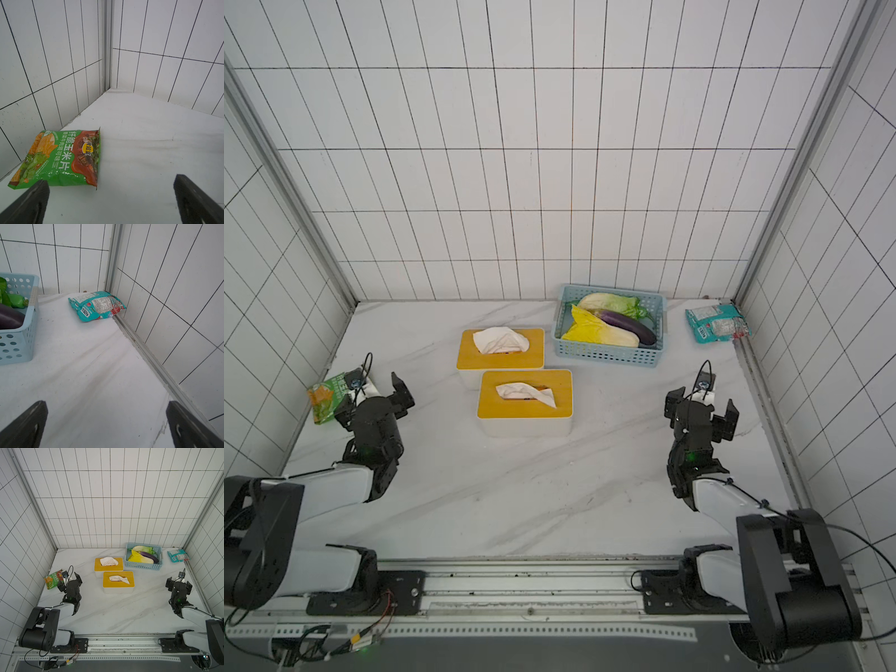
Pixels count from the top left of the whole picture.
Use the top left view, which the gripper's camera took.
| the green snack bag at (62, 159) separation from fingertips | 143 mm |
